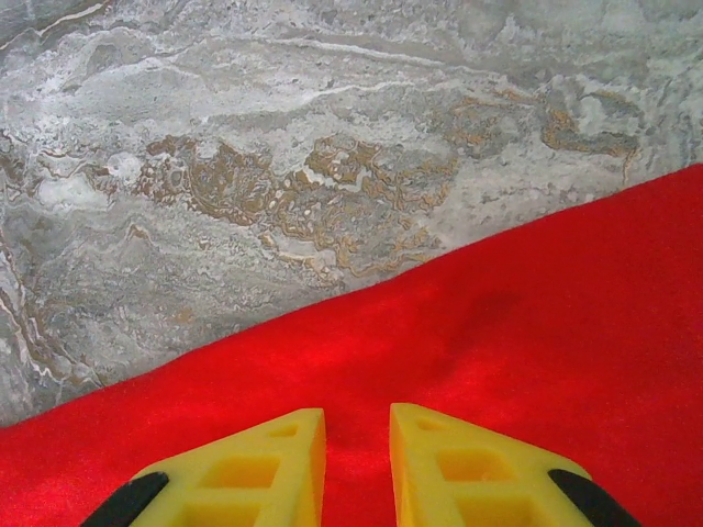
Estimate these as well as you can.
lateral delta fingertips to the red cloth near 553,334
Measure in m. Approximately 0.051m to the right.
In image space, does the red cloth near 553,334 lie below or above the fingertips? The red cloth near 553,334 appears above the fingertips in the frame.
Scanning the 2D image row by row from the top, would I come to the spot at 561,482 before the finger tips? No.
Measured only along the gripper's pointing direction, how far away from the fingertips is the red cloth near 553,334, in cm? The red cloth near 553,334 is 2.3cm ahead.
